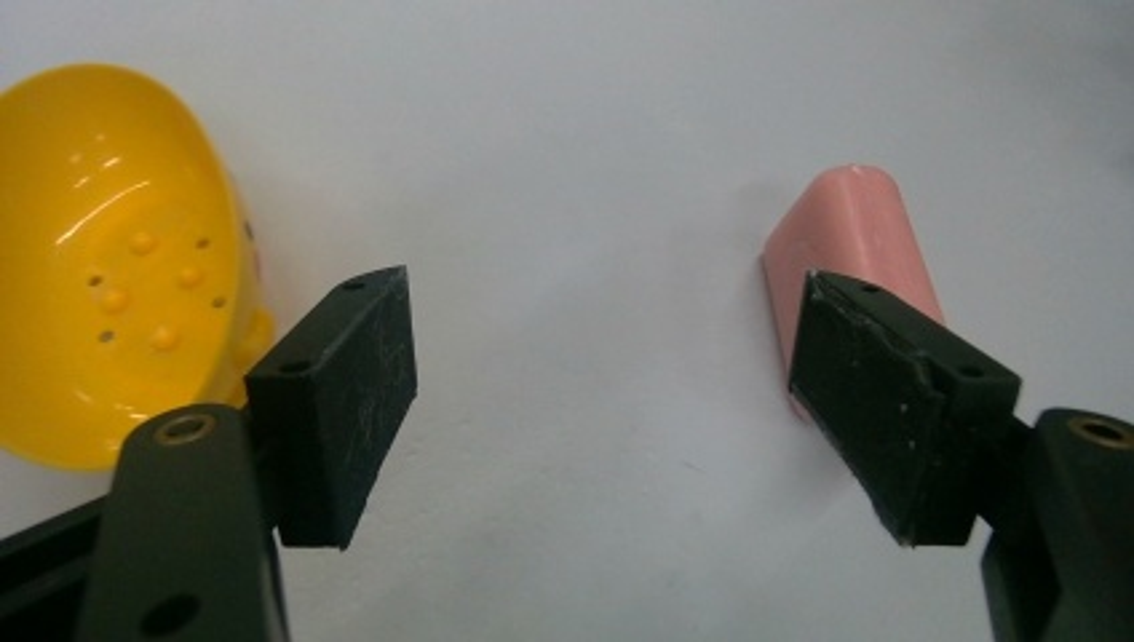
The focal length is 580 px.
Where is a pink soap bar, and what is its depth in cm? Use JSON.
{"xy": [843, 234], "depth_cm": 18.2}
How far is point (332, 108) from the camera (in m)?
0.25
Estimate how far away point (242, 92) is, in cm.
24.7
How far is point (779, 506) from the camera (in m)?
0.19
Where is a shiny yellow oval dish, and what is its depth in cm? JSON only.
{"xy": [135, 322], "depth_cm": 17.4}
